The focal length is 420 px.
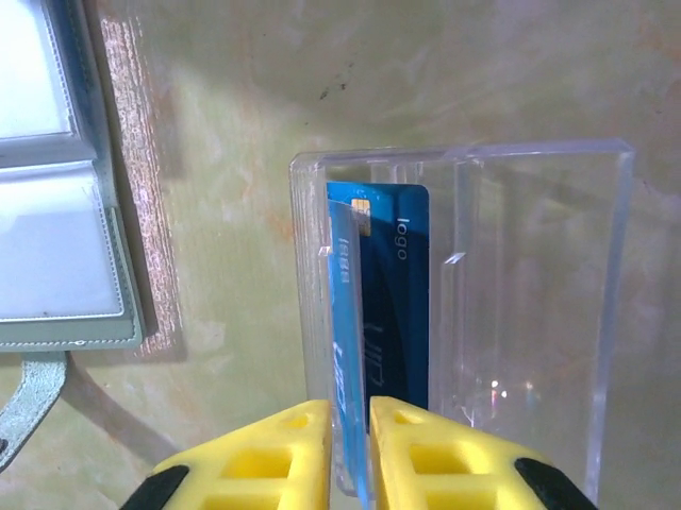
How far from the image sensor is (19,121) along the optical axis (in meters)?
0.15

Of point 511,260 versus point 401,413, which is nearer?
point 401,413

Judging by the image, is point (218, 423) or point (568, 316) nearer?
point (568, 316)

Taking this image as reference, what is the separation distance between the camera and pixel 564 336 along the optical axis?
155mm

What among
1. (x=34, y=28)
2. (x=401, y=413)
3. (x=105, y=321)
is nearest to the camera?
(x=401, y=413)

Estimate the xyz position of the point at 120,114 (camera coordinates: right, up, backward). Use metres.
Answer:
(-0.084, 0.053, -0.154)

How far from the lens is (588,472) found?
168 millimetres

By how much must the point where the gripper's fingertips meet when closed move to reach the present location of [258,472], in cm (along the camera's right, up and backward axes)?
(-1.7, -0.1, 2.1)

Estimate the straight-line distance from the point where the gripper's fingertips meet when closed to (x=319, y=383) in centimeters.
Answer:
8.1

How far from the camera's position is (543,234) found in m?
0.15

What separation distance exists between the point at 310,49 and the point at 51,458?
219 millimetres

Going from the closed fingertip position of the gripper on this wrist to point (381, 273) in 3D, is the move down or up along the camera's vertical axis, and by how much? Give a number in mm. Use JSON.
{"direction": "up", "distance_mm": 32}

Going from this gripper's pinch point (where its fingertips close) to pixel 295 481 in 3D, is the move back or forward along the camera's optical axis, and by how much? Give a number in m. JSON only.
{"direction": "back", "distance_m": 0.034}

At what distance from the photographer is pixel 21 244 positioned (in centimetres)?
16.3

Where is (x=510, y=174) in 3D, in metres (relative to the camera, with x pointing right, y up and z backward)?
(0.058, 0.028, -0.144)

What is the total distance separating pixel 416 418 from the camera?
0.260ft

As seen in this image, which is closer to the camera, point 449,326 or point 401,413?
point 401,413

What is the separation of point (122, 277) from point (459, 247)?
13.2cm

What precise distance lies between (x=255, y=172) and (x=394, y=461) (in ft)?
0.39

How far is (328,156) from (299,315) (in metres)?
0.06

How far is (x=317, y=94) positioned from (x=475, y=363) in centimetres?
11.8

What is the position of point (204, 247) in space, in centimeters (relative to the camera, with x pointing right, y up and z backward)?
(-5.5, 0.3, -16.3)

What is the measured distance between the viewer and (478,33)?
0.14m

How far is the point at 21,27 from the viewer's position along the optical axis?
13.7cm

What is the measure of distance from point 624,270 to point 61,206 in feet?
0.69

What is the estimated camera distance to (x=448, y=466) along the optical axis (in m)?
0.07

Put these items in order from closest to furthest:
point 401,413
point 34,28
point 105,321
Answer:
point 401,413 < point 34,28 < point 105,321
